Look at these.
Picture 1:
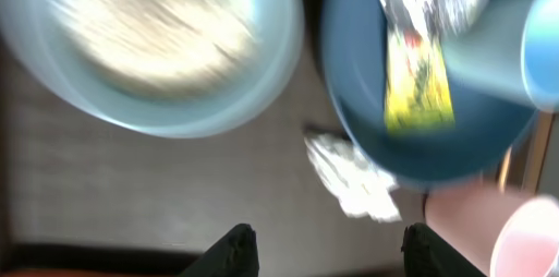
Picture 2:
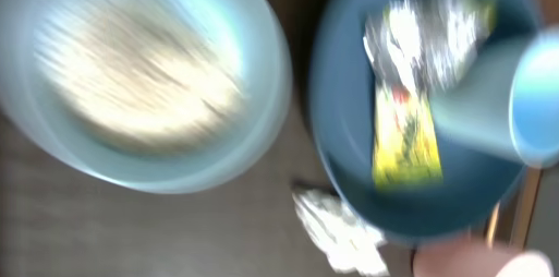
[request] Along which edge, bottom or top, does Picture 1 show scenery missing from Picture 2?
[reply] bottom
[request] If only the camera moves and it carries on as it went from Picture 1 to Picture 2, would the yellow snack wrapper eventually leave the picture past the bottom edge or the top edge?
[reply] the bottom edge
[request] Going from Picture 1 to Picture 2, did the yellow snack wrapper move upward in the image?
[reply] no
